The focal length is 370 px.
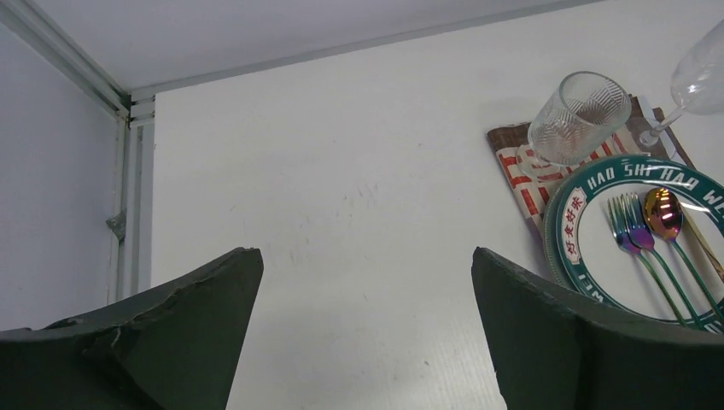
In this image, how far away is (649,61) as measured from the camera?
19.43 inches

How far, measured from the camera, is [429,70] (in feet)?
1.688

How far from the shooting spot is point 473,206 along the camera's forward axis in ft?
1.428

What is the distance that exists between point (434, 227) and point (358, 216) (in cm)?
9.1

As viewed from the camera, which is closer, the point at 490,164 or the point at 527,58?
the point at 490,164

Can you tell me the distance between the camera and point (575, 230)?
1.288ft

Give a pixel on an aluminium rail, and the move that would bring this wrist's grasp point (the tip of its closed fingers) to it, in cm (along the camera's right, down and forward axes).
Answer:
(129, 171), offset (-33.7, -7.1, 37.3)

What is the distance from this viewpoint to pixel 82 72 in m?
0.501

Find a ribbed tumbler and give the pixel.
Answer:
(579, 115)

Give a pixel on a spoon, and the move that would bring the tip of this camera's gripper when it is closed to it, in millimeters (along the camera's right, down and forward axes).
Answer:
(663, 213), offset (307, -13, 227)

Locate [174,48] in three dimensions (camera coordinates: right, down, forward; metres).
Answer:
(-0.264, -0.219, 0.503)

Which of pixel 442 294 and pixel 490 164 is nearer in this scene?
pixel 442 294

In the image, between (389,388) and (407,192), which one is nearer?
(389,388)

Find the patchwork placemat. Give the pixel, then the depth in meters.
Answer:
[514,166], 0.438 meters

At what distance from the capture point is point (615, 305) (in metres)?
0.361

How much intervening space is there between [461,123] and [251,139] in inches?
10.92

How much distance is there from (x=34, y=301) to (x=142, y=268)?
0.103 metres

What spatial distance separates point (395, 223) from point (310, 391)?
20.1cm

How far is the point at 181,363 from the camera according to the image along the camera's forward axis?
0.290ft

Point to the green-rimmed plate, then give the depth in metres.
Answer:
[557,220], 0.385 metres

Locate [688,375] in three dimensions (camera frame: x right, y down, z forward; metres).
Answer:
(0.043, 0.022, 0.049)

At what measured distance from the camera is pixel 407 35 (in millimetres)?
544
